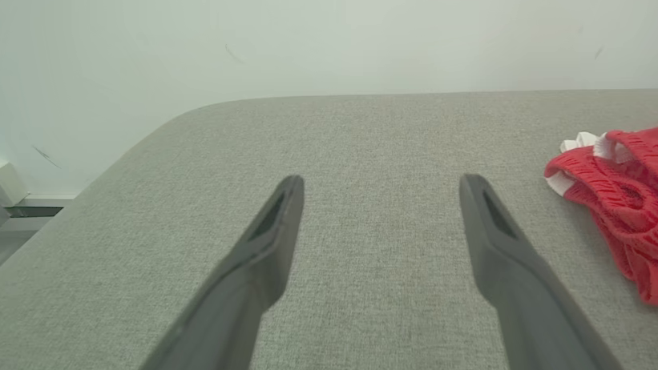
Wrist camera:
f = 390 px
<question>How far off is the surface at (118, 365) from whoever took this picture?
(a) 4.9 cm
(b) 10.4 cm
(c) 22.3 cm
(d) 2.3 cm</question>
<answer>(c) 22.3 cm</answer>
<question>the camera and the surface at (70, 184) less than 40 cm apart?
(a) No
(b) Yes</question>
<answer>(a) No</answer>
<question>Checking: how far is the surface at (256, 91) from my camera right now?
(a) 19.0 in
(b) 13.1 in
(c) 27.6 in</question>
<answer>(c) 27.6 in</answer>
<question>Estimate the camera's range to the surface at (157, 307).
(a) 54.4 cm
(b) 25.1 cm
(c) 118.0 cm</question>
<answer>(b) 25.1 cm</answer>
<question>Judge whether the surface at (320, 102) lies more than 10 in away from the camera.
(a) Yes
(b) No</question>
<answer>(a) Yes</answer>
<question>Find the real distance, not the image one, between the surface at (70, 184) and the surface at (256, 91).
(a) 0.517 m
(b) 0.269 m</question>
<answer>(a) 0.517 m</answer>
